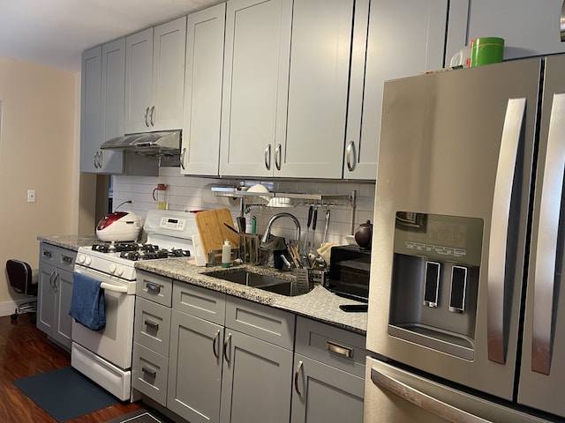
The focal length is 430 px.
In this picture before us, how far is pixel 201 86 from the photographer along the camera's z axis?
274cm

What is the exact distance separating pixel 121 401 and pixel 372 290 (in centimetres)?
208

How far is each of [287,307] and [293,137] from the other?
35.4 inches

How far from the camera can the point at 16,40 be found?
3611mm

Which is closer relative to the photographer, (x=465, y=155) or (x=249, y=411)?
(x=465, y=155)

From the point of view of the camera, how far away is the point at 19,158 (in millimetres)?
4305

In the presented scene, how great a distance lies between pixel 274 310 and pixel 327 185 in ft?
3.02

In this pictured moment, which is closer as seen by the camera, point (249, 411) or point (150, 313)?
point (249, 411)

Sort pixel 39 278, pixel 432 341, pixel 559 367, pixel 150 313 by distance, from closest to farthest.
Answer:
pixel 559 367
pixel 432 341
pixel 150 313
pixel 39 278

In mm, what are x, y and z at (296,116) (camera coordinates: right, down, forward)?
(70, -488, 2229)

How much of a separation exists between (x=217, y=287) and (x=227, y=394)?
20.6 inches

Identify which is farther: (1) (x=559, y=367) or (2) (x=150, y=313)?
(2) (x=150, y=313)

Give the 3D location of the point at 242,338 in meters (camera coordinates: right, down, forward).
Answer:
(-0.19, 0.60, 2.05)

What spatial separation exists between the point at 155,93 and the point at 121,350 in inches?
68.5

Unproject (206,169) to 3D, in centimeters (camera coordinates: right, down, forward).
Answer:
(-48, -26, 273)

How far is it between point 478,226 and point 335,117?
3.55ft

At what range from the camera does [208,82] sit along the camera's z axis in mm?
2703

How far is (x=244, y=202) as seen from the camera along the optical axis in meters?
2.93

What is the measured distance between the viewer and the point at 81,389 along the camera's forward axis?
113 inches

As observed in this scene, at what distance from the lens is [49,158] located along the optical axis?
4.52 meters

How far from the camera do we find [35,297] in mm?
4445

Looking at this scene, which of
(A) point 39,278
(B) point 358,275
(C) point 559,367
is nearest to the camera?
(C) point 559,367

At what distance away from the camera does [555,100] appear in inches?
40.3
